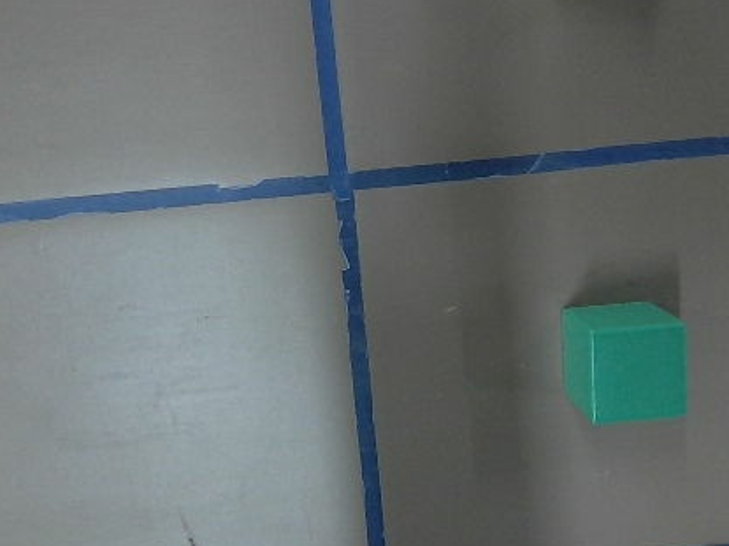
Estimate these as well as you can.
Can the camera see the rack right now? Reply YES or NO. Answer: NO
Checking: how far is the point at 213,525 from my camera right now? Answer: 45.5 cm
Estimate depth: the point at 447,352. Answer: 44.3 cm
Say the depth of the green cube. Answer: 39.6 cm
